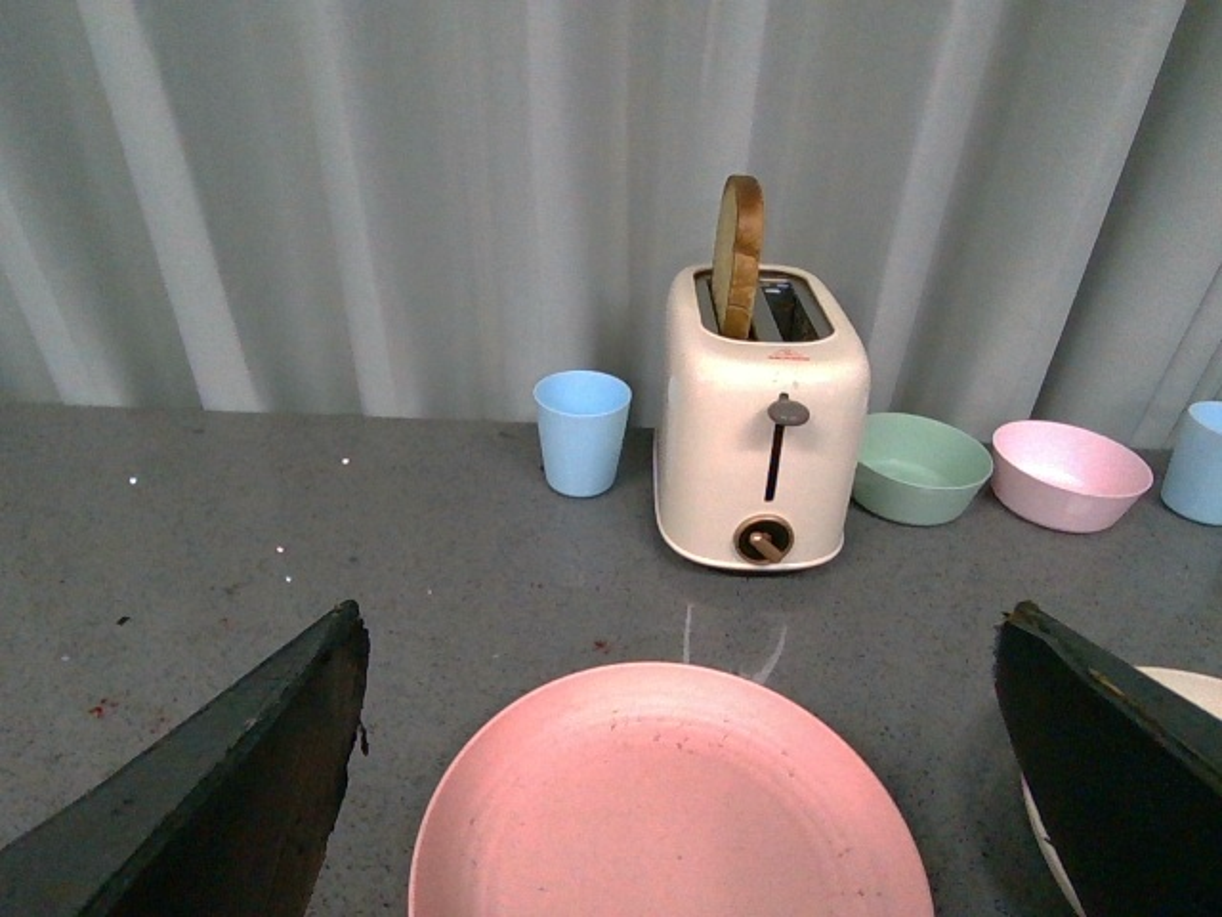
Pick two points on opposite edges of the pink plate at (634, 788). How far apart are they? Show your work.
Actual size ~ 21.9 cm
Opposite edges: (438, 789), (884, 789)
Size in the image = 884 - 438 = 446 px
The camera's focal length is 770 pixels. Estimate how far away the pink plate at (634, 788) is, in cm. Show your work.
Depth = focal length * actual size / size in the image = 770 * 21.9 / 446 = 37.8 cm
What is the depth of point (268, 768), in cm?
7.4
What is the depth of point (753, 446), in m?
0.48
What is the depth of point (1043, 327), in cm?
65.1
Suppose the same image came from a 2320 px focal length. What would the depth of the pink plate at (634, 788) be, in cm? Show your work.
Depth = focal length * actual size / size in the image = 2320 * 21.9 / 446 = 113.9 cm
